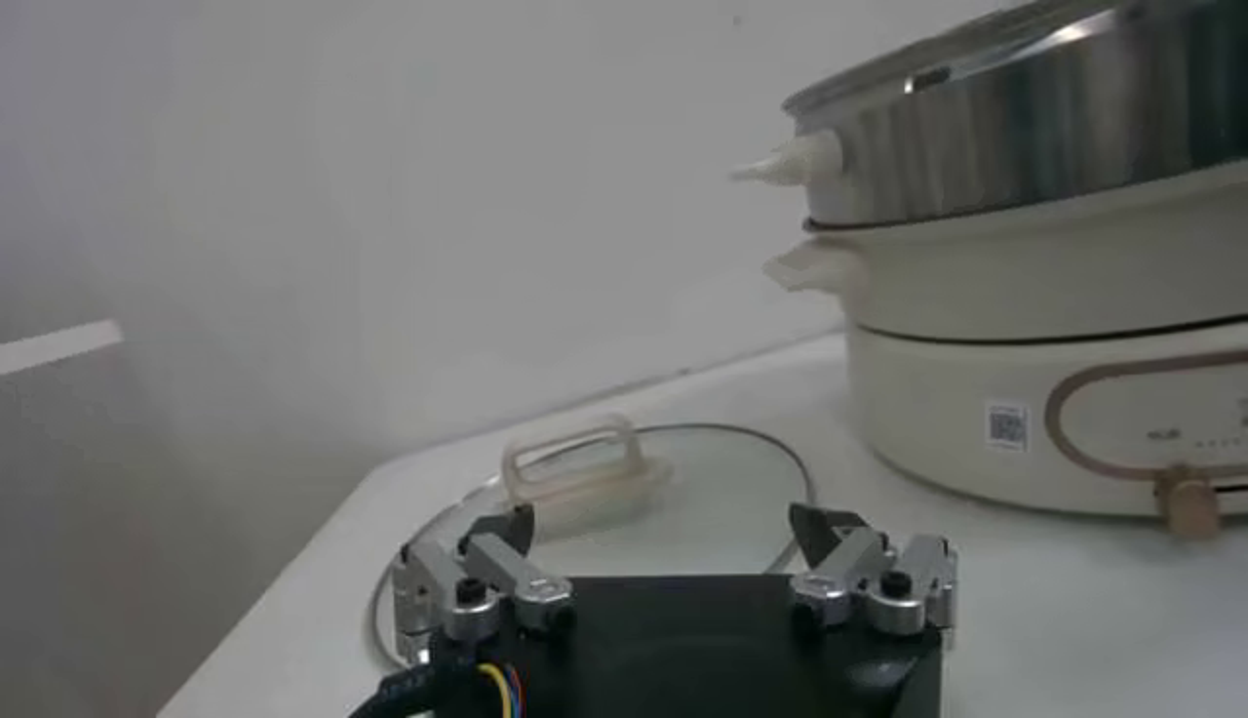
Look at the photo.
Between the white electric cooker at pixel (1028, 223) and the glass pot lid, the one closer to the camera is the white electric cooker.
